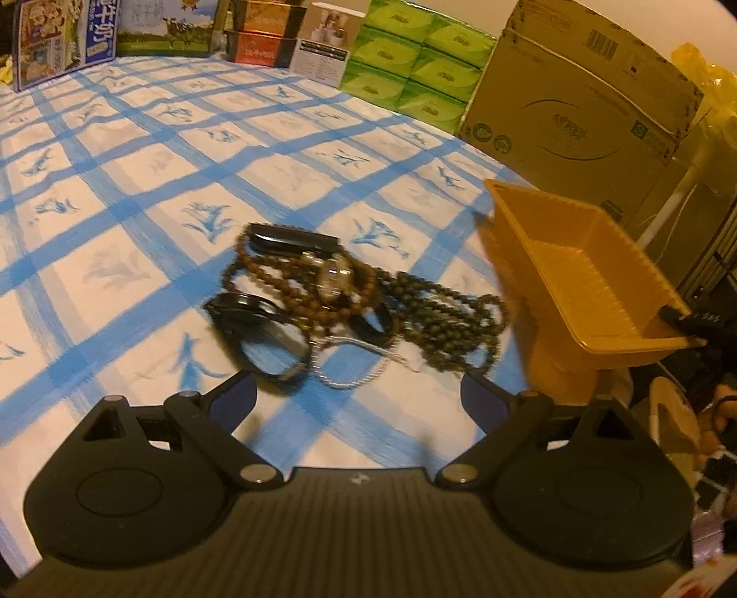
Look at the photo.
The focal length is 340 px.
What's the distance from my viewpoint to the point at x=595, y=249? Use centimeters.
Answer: 38.9 centimeters.
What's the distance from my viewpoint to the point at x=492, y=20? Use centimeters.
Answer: 74.9 centimeters.
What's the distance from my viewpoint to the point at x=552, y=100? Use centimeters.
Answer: 48.7 centimeters.
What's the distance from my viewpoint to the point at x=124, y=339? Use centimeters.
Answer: 17.9 centimeters.
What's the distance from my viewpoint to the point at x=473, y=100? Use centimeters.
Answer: 58.3 centimeters.
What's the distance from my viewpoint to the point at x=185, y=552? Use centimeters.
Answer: 3.6 centimeters.
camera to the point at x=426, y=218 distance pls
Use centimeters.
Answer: I'd estimate 37.5 centimeters.
